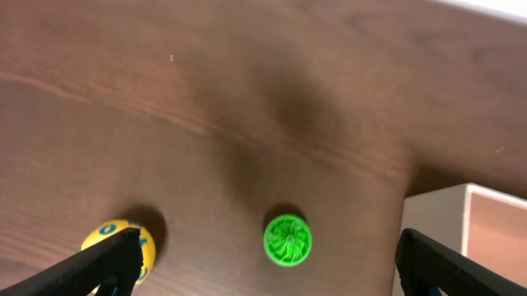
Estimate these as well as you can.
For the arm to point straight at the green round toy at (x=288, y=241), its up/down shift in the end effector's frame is 14 centimeters down.
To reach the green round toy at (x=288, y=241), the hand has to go right.
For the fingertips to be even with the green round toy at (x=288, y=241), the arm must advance 14 centimeters.
